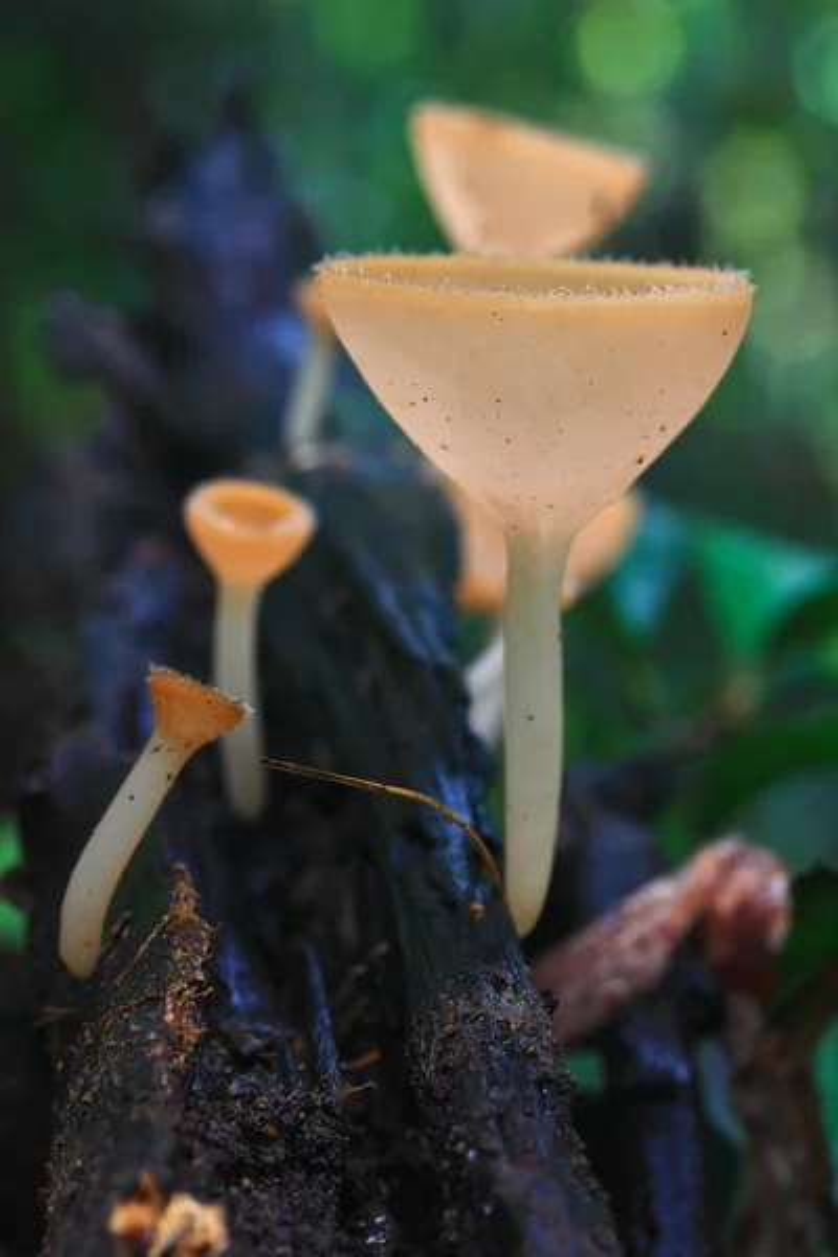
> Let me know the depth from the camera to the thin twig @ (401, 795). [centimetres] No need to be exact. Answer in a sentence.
Relative to the camera, the thin twig @ (401, 795) sits at a depth of 15 centimetres.
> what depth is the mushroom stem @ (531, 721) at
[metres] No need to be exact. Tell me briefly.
The mushroom stem @ (531, 721) sits 0.14 metres from the camera.
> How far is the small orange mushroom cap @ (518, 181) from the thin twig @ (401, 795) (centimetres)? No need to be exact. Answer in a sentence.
The distance of the small orange mushroom cap @ (518, 181) from the thin twig @ (401, 795) is about 9 centimetres.
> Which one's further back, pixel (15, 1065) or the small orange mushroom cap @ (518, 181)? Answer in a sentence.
As for pixel (15, 1065) and the small orange mushroom cap @ (518, 181), the farther away is the small orange mushroom cap @ (518, 181).
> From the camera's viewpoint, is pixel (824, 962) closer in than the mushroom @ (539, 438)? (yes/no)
No.
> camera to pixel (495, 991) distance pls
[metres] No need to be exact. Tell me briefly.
Pixel (495, 991) lies at roughly 0.13 metres from the camera.
